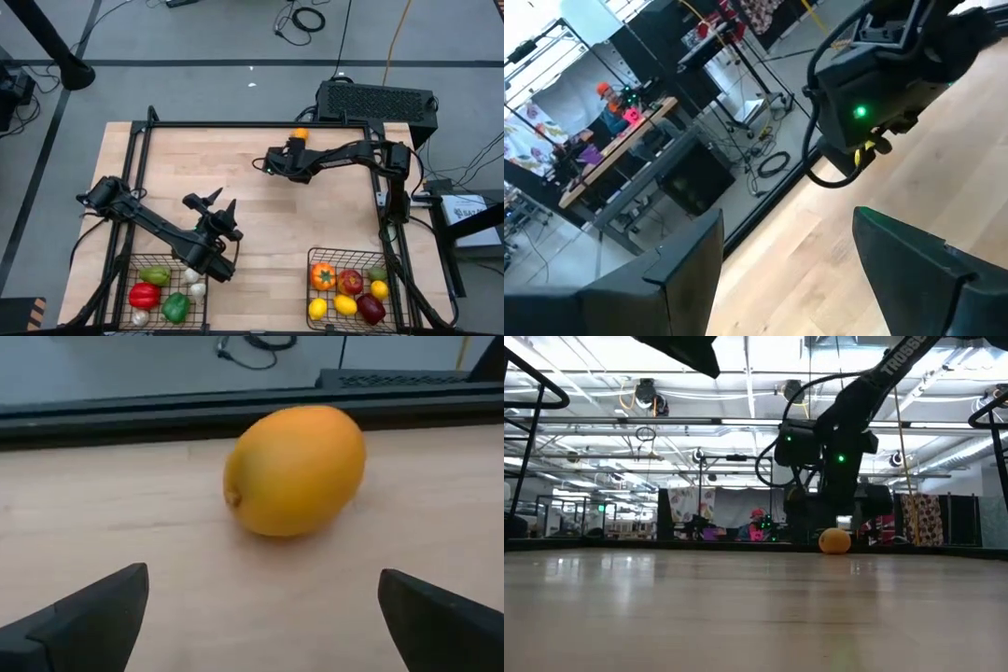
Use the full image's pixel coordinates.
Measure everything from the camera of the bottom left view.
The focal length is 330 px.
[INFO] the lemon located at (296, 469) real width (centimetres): 6.5
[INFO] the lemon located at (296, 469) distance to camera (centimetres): 14.3
